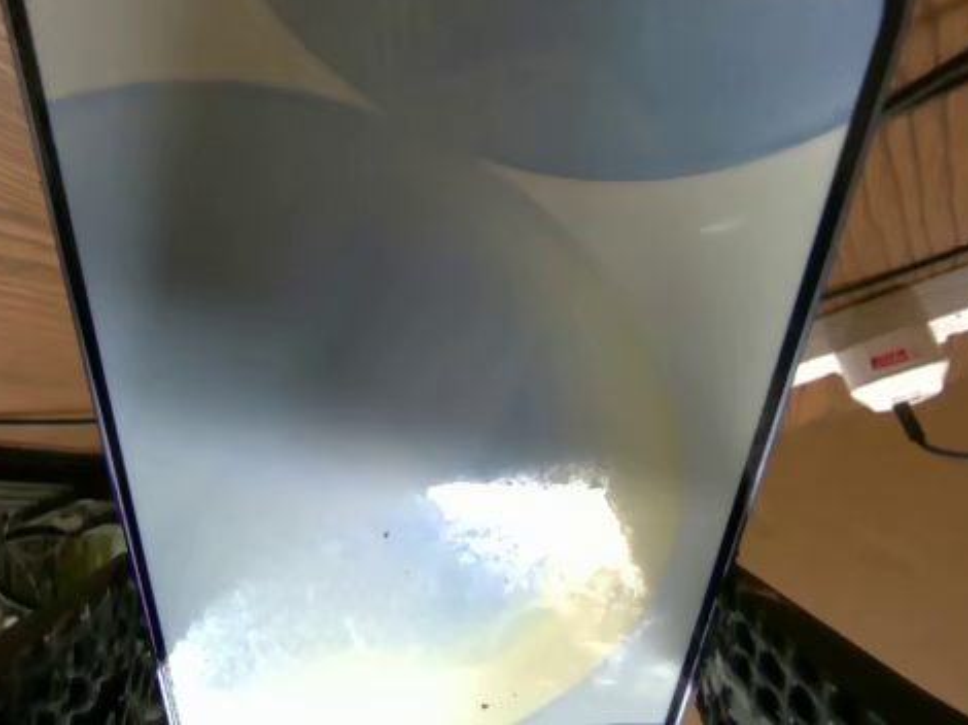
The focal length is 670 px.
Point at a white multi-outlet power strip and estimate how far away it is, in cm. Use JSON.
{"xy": [874, 344], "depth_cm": 37.4}
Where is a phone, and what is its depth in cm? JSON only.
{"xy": [447, 206], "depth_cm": 6.3}
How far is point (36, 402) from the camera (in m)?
0.306
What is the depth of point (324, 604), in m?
0.083
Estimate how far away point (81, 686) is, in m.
0.073
